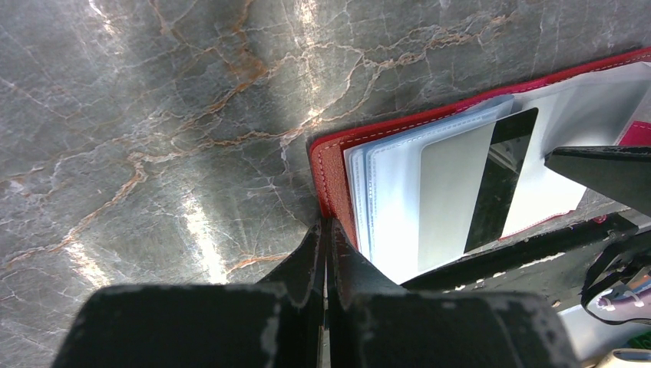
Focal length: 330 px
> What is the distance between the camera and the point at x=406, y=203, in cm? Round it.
about 15 cm
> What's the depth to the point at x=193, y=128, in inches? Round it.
about 4 in
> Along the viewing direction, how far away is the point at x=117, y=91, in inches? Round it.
about 4 in
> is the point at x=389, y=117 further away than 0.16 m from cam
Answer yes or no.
no
